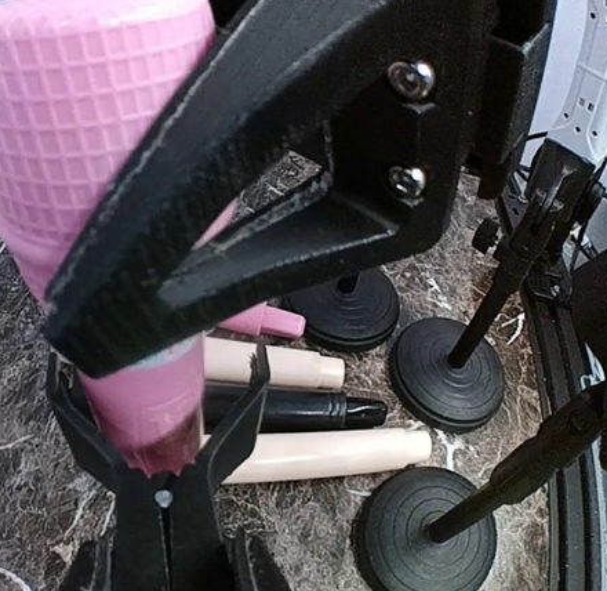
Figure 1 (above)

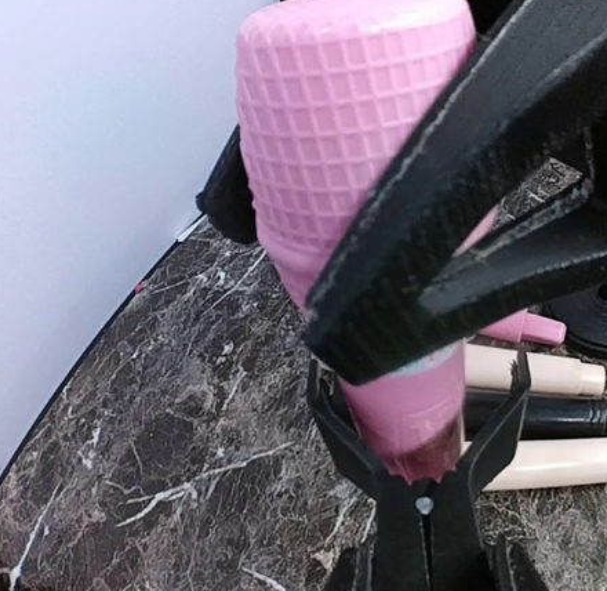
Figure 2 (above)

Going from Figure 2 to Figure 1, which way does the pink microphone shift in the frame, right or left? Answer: Left.
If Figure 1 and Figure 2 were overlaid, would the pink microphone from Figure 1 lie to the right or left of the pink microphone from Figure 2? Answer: Left.
